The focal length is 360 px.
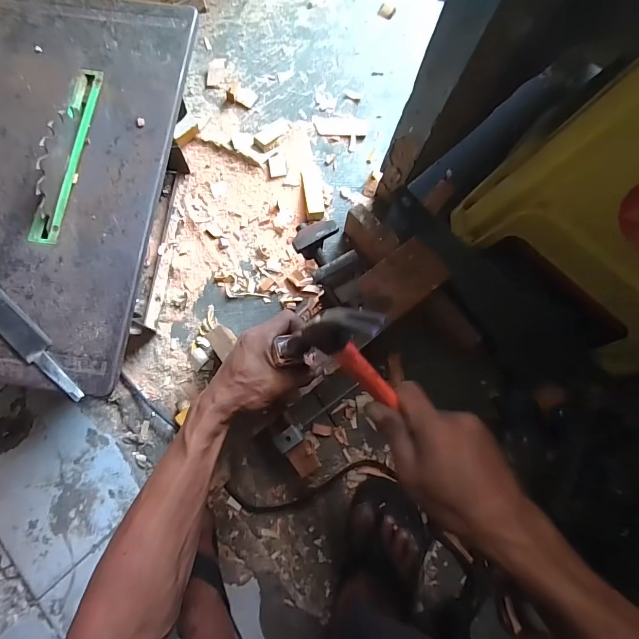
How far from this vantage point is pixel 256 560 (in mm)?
551

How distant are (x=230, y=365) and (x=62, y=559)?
0.443 metres

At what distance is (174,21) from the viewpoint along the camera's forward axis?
43.9 centimetres

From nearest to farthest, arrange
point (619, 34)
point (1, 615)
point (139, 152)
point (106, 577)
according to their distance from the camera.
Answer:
point (106, 577) → point (139, 152) → point (1, 615) → point (619, 34)

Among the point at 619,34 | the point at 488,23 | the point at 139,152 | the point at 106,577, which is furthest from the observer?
the point at 619,34

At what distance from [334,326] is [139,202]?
0.275 metres

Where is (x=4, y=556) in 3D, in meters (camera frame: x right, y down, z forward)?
(-0.477, 0.357, 0.509)

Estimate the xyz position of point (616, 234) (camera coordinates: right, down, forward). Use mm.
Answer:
(334, -98, 456)

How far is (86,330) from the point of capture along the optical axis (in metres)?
0.360

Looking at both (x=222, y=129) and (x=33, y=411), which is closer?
(x=33, y=411)

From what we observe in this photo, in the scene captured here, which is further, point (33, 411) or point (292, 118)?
point (292, 118)

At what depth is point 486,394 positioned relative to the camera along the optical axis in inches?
24.12

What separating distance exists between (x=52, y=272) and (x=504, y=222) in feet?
1.943

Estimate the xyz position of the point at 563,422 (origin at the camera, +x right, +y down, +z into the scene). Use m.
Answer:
(0.340, 0.144, 0.564)

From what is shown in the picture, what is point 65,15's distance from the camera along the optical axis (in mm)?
417

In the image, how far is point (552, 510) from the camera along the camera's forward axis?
0.574 m

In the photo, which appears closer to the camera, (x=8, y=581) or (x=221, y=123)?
(x=8, y=581)

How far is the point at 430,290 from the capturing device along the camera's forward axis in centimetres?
53.3

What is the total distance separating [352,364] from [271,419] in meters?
0.220

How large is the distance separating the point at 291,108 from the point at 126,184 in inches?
16.51

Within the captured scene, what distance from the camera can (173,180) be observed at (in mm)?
637

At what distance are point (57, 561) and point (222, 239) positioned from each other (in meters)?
0.560

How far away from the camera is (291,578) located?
555 millimetres
